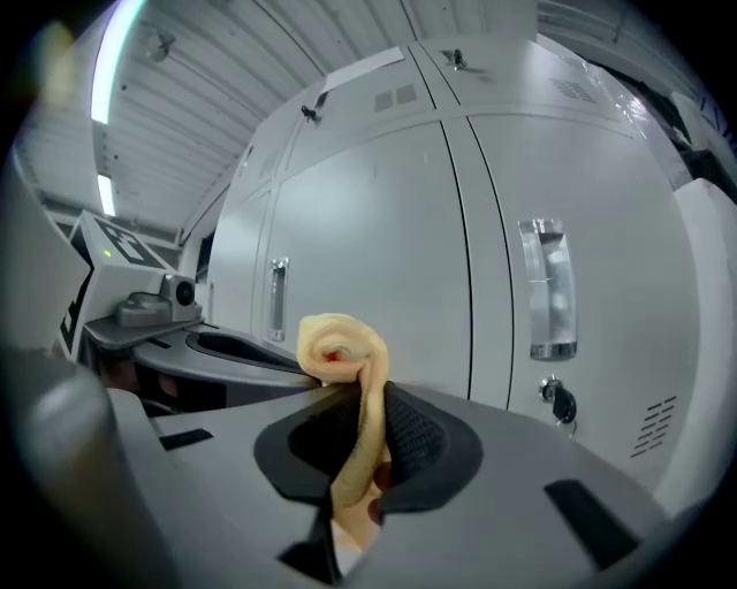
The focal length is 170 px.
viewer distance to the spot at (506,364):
10.4cm
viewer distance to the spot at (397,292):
14.6cm
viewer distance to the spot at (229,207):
35.8cm
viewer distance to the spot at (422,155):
14.8cm
